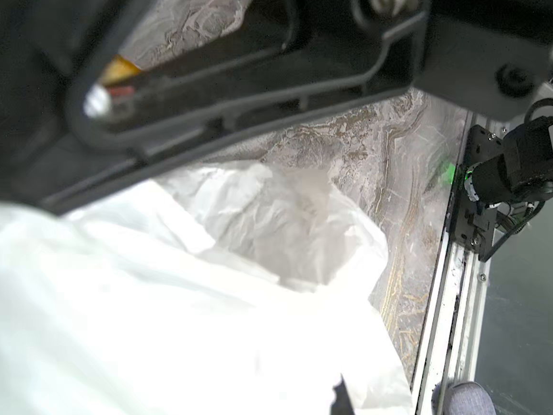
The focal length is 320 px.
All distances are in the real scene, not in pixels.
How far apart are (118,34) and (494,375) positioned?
0.54m

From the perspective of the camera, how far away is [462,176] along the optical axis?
46.4cm

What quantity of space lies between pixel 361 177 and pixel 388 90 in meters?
0.37

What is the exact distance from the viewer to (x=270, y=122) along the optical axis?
0.06 m

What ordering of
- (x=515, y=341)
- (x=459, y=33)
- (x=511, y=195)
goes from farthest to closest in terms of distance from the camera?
1. (x=515, y=341)
2. (x=511, y=195)
3. (x=459, y=33)

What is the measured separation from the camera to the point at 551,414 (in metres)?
0.41

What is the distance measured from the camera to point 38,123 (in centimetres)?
4.2

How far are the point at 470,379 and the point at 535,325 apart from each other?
5.84 inches

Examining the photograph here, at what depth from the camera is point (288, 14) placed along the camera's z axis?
2.75 inches

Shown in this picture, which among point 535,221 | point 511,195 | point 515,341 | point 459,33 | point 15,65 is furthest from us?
point 535,221

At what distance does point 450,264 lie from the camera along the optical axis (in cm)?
43.0

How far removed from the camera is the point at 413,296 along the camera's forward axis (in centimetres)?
40.9

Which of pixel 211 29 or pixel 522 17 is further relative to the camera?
pixel 211 29

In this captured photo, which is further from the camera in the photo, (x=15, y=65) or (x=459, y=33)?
(x=459, y=33)

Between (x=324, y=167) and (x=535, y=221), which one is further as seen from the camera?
(x=535, y=221)

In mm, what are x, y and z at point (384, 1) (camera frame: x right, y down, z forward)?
(20, -36, 57)

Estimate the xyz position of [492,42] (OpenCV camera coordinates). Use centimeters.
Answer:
(4.3, -3.0, 5.7)

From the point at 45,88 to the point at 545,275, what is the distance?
2.079ft

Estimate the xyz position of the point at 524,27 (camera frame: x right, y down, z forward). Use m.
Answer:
(0.047, -0.032, 0.053)

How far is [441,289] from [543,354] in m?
0.20

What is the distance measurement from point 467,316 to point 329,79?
1.534 ft

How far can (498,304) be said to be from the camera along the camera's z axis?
0.43m

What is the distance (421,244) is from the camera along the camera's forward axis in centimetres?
42.9
